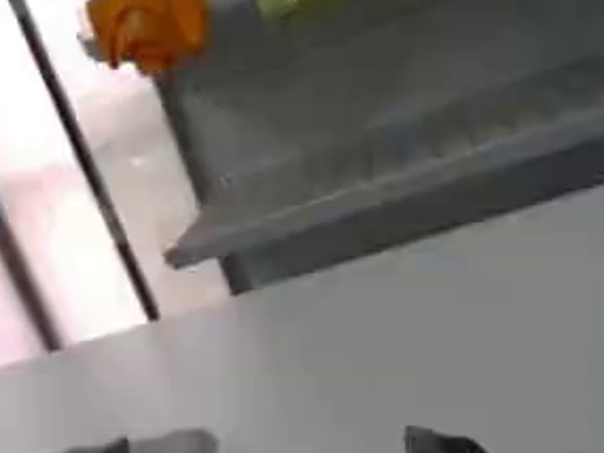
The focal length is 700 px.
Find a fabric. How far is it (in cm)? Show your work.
Location: (149, 13)
Opposite edges: (95, 33), (203, 2)
Span in pixels = sqrt((203 - 95)^2 + (33 - 2)^2) = 112 px
Real span ≈ 18.1 cm
Depth = focal length * real span / span in pixels = 700 * 18.1 / 112 = 113.1 cm
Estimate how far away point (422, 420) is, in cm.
34.4
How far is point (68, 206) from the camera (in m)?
1.893
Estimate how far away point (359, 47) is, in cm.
138.5
